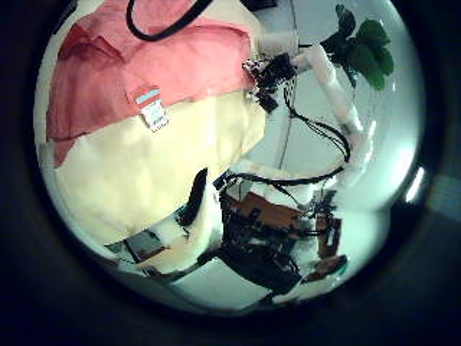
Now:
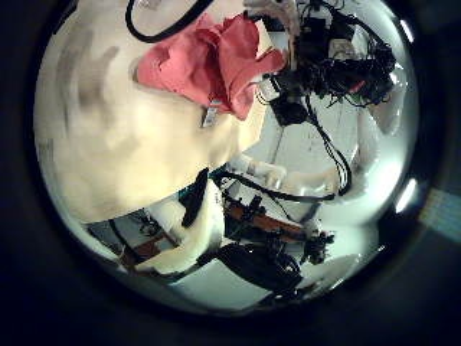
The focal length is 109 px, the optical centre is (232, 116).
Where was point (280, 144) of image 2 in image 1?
[290, 133]
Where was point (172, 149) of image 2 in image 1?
[149, 187]
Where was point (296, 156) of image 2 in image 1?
[308, 143]
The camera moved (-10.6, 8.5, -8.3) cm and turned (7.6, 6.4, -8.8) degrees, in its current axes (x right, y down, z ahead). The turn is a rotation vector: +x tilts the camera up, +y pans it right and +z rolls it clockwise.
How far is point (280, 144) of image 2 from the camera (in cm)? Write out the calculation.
Match in image 1: (290, 133)
Lens distortion: too large to triangulate
Depth ≈ 125.8 cm
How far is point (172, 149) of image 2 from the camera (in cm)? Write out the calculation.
Match in image 1: (149, 187)
Lens distortion: too large to triangulate
Depth ≈ 22.8 cm
